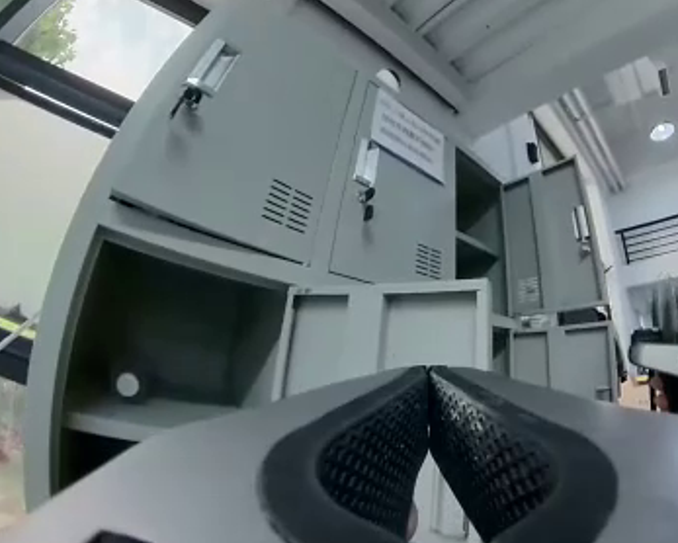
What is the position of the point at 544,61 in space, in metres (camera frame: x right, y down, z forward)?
(1.011, -1.089, 1.034)

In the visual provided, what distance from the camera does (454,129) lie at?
4.976 ft

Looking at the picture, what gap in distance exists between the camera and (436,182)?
1.992 ft

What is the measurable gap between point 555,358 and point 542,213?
1.270ft

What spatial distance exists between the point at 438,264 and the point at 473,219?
0.46m

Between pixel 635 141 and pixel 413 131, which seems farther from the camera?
pixel 635 141

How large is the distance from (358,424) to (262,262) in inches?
13.26

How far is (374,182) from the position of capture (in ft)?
1.68

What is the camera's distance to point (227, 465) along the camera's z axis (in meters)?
0.06

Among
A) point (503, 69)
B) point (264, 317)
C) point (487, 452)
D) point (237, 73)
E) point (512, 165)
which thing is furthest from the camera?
point (512, 165)

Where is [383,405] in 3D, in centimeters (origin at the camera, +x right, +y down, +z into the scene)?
(1.2, 4.1, 8.6)

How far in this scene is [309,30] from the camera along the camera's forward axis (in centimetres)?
46.6

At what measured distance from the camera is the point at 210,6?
105.7cm

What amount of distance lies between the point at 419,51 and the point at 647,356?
5.406ft

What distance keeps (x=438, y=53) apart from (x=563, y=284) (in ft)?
4.98

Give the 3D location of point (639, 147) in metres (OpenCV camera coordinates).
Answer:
(5.558, -2.235, 3.361)

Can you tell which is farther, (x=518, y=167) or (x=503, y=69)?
(x=518, y=167)

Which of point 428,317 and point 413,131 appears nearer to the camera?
point 428,317

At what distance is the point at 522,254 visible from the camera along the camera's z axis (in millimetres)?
697

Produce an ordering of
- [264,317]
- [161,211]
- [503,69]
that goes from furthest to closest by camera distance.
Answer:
[503,69] > [264,317] > [161,211]

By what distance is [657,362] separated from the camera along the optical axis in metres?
0.17

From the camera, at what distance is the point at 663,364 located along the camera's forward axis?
16.3 centimetres

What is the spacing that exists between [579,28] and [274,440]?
1881 mm
